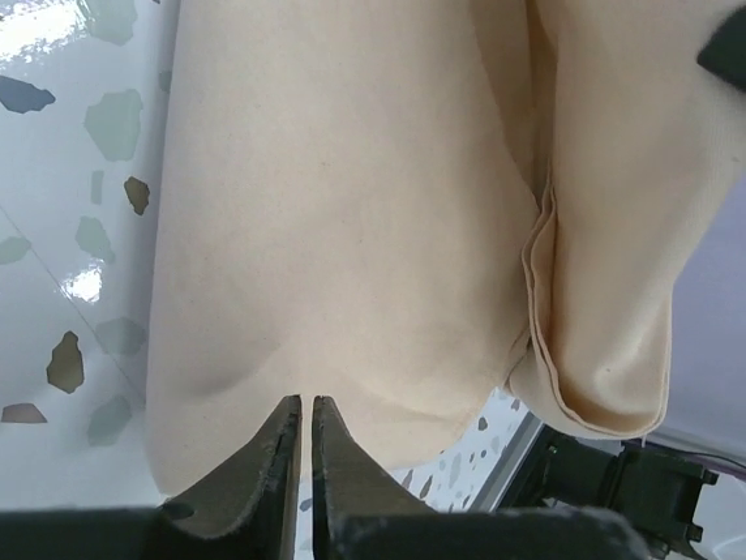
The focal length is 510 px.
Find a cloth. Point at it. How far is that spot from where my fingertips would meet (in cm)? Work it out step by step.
Where the fingertips would meet: pixel (308, 401), depth ≈ 14.8 cm
Cloth: pixel (431, 202), depth ≈ 25.6 cm
Forward = object depth - fingertip depth = 25.6 - 14.8 = 10.8 cm
Right of the fingertips ≈ 5.5 cm
Down from the fingertips ≈ -8.2 cm
Distance = √(forward² + right² + down²) = √(10.8² + 5.5² + (-8.2)²) = 14.6 cm
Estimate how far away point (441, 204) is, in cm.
26.0
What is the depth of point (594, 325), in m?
0.204
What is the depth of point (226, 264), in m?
0.185
